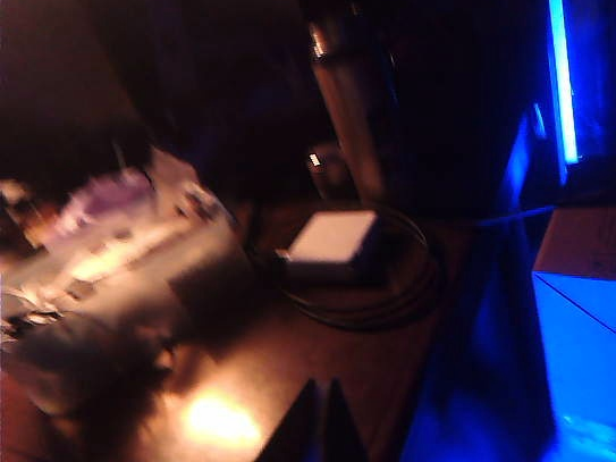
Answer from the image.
The camera is separated from the white power adapter at (329, 252) by 49.4 centimeters.
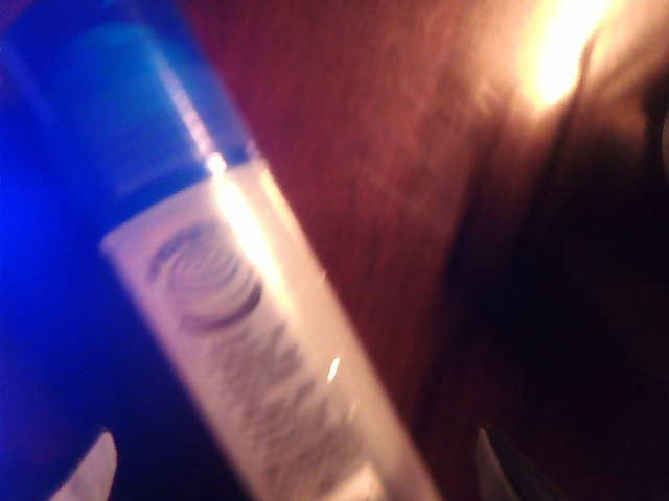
The camera is separated from the blue cap at (136, 110) by 9.0 centimeters.
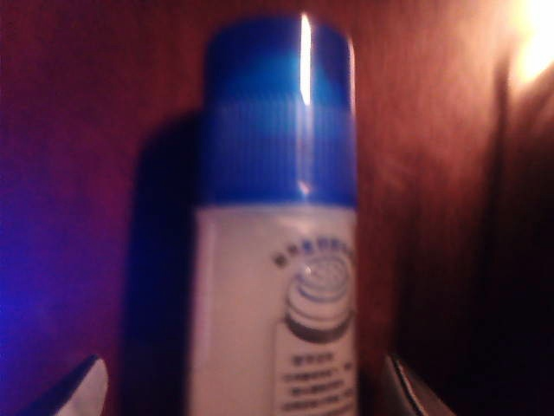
The camera is separated from the liquid glue at (273, 351) by 8.4 centimeters.
